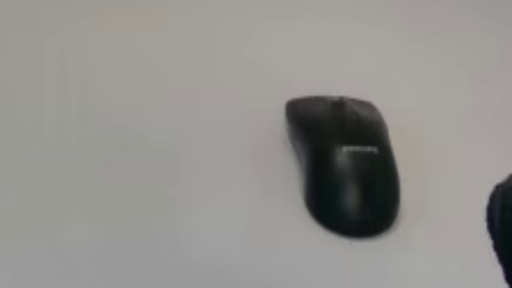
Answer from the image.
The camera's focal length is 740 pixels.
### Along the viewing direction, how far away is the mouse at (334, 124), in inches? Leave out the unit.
17.0

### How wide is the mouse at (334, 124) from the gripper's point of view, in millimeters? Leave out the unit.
51

